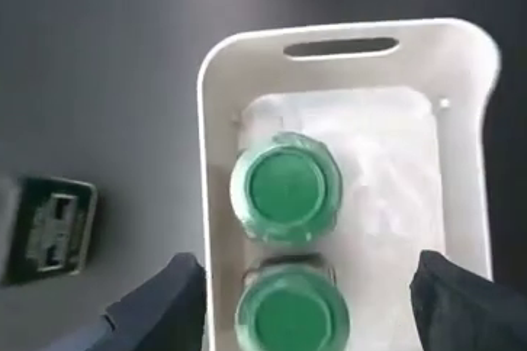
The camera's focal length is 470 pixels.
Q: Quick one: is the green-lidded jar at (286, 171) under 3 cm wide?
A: no
